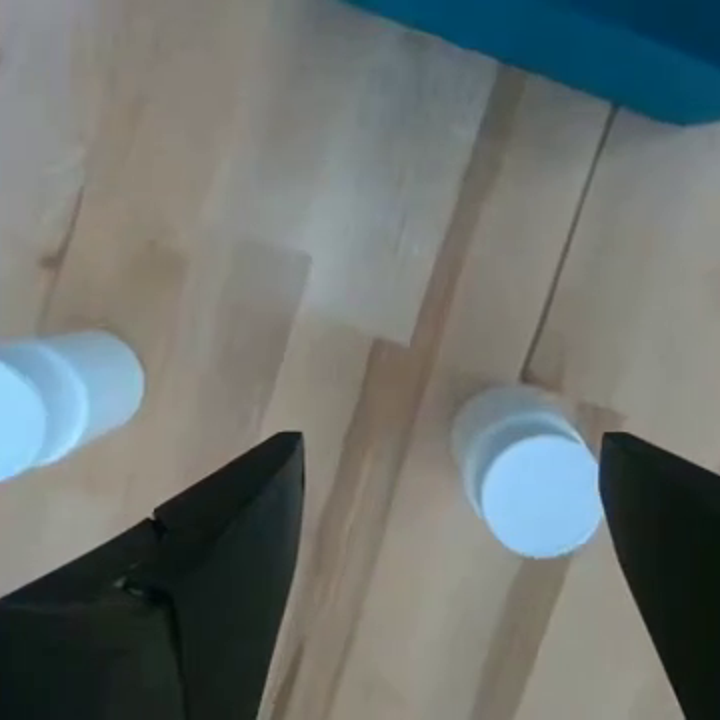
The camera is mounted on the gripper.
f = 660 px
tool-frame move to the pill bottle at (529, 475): right: 0.023m, then down: 0.039m, then forward: 0.064m
